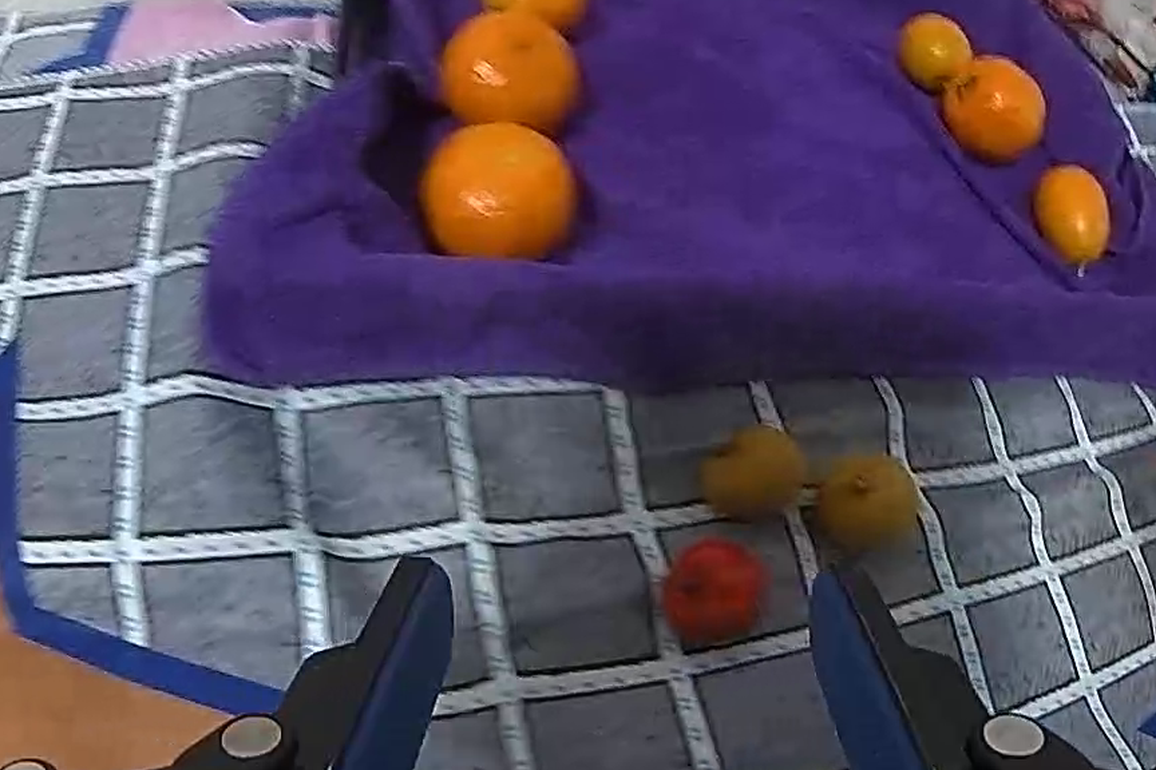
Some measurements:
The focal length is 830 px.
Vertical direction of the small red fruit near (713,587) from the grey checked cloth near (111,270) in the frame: down
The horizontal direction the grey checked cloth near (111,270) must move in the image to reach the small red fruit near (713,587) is right.
